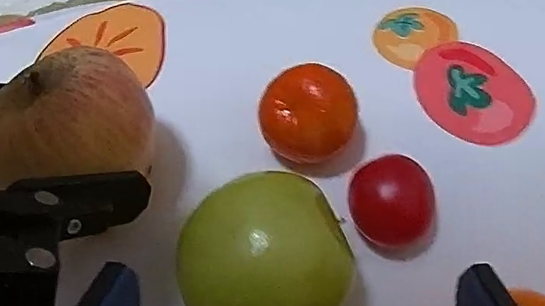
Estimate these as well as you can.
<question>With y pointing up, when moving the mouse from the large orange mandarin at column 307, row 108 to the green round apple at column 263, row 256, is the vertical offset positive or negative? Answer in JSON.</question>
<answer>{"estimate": "negative"}</answer>
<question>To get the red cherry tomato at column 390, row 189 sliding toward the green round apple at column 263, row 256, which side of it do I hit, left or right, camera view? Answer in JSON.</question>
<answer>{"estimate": "right"}</answer>
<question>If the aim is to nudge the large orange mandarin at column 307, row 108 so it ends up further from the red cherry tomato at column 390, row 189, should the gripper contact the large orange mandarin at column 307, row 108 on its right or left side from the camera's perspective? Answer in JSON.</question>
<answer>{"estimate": "right"}</answer>
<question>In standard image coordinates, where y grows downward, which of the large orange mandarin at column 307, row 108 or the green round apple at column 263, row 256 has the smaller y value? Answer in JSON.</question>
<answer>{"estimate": "the large orange mandarin"}</answer>
